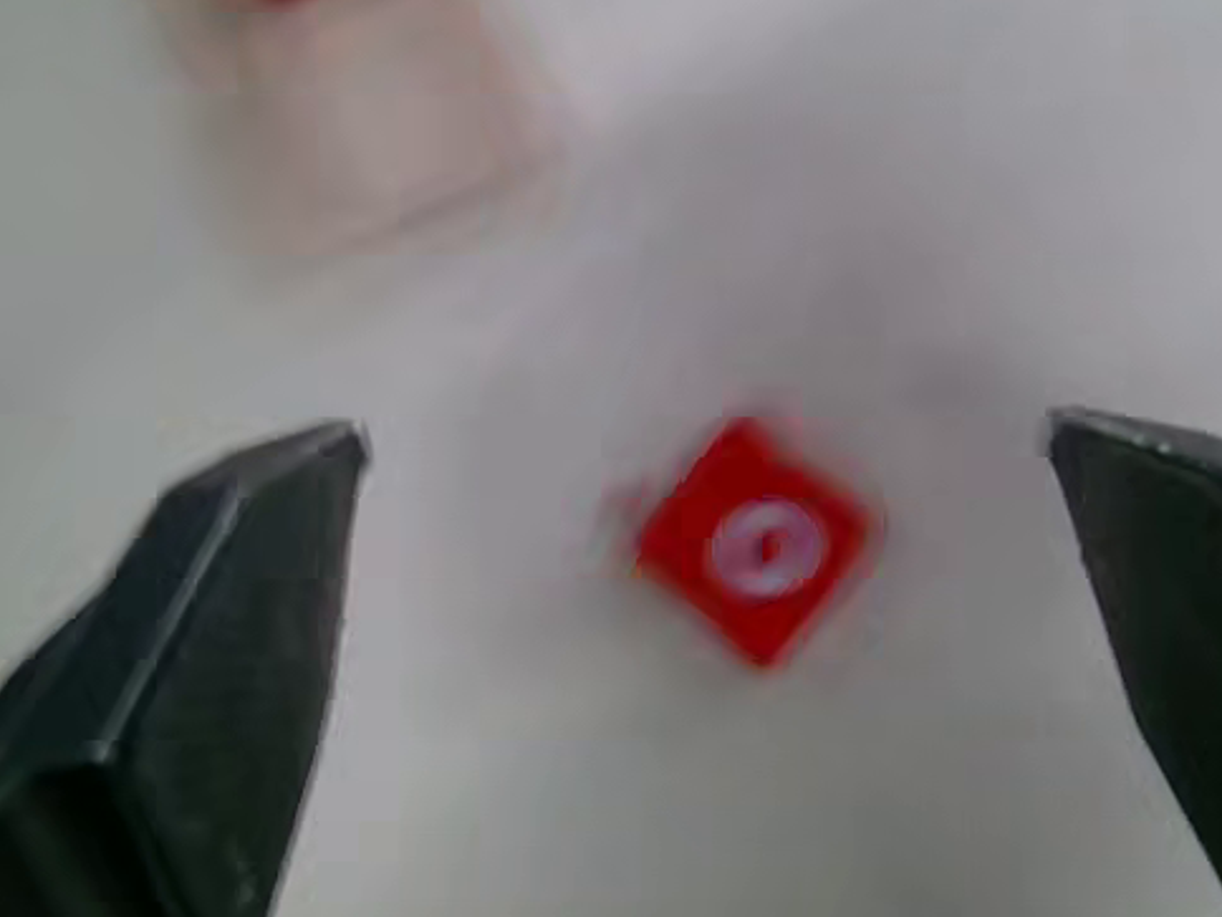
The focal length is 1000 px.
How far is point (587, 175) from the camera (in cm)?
18.9
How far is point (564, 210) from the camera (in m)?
0.187
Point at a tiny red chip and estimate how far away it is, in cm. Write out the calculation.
Pixel: (756, 539)
Edge pixels: (683, 480), (827, 600)
Size in pixels = √((827 − 683)² + (600 − 480)²) = 187 px
Real size ≈ 2.9 cm
Depth = focal length × real size / size in pixels = 1000 × 2.9 / 187 = 15.5 cm
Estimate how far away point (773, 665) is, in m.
0.148
